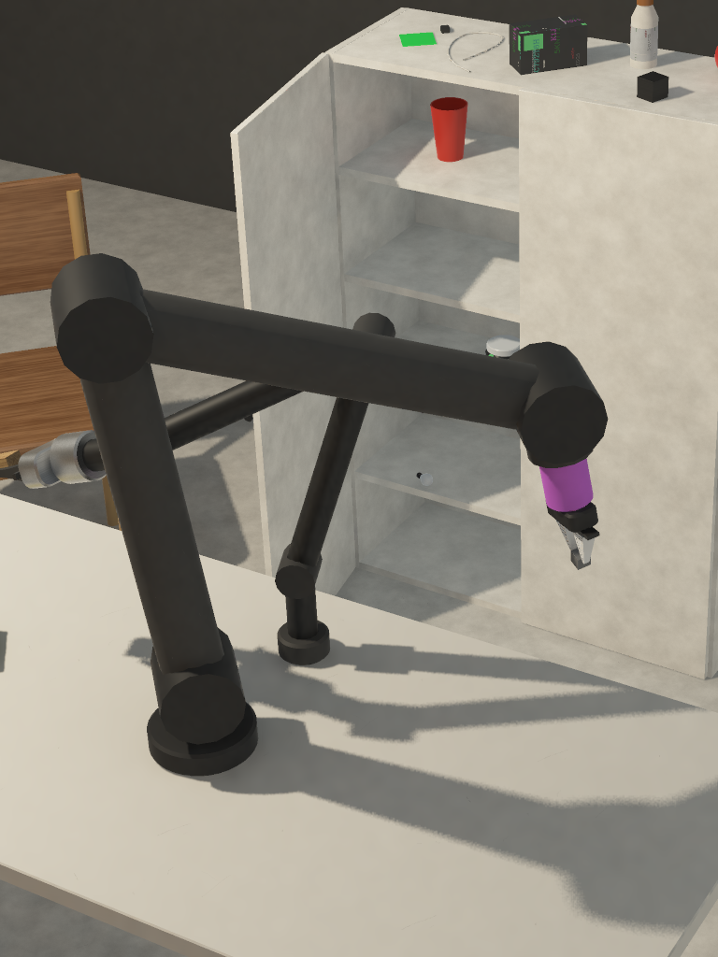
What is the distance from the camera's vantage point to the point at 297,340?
8.111 ft

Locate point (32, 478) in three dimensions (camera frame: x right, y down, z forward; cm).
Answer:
(-42.0, -0.1, 273.1)

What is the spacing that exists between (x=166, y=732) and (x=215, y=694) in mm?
115

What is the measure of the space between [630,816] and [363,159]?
1913 mm

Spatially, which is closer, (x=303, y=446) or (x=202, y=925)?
(x=202, y=925)

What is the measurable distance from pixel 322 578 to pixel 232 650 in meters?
1.713

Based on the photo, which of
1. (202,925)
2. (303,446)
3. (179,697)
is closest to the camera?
(202,925)

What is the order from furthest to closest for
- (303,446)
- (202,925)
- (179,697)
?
1. (303,446)
2. (179,697)
3. (202,925)

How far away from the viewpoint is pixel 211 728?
2687mm

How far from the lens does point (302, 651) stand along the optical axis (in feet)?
9.482

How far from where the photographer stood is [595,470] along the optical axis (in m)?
4.142

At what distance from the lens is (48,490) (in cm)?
498.2

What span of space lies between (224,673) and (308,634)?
0.259 m

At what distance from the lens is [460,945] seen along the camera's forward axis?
7.977 ft

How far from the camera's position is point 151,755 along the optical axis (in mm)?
2743

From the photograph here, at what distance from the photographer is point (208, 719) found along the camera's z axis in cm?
267.8

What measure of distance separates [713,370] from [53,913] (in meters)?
1.534

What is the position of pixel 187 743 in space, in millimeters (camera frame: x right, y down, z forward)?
(-219, 338, 2715)

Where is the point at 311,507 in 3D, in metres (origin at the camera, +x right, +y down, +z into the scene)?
(-0.062, 0.037, 2.785)

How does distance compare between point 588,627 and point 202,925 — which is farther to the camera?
point 588,627

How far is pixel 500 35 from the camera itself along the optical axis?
406.8cm

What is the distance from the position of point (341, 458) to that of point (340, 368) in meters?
0.270
